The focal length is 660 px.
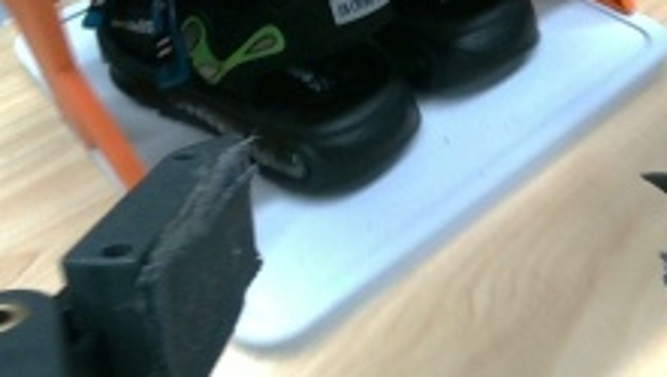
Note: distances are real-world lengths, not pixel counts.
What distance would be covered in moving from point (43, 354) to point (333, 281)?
17.7 cm

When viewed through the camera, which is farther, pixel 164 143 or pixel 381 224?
pixel 164 143

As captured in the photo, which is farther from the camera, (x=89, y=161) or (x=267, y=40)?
(x=89, y=161)

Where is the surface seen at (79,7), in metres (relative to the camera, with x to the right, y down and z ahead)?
(-0.137, -0.099, 0.382)

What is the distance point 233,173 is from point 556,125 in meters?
0.206

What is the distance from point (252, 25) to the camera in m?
0.245

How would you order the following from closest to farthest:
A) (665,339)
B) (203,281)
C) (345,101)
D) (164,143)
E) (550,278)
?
(203,281) < (665,339) < (550,278) < (345,101) < (164,143)

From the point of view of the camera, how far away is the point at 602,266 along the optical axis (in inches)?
9.27

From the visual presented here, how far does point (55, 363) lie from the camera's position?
6.7 centimetres

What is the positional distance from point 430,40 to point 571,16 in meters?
0.089

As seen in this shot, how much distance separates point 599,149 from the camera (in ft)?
0.895

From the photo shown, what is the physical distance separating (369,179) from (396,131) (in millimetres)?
23

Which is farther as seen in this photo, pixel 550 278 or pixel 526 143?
pixel 526 143

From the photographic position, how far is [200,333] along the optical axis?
8.8 centimetres

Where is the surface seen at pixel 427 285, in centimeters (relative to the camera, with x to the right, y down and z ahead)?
(3.6, 3.6, 24.4)

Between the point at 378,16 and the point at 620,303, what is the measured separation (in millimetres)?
136

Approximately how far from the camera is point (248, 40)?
248mm

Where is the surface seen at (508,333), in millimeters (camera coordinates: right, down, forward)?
(62, 51, 225)

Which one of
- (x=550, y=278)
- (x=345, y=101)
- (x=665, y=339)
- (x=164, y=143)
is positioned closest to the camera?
(x=665, y=339)

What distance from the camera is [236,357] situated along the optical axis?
239mm

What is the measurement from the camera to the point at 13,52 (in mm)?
389

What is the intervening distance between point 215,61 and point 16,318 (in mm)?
195

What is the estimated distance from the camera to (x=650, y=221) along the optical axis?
245 mm
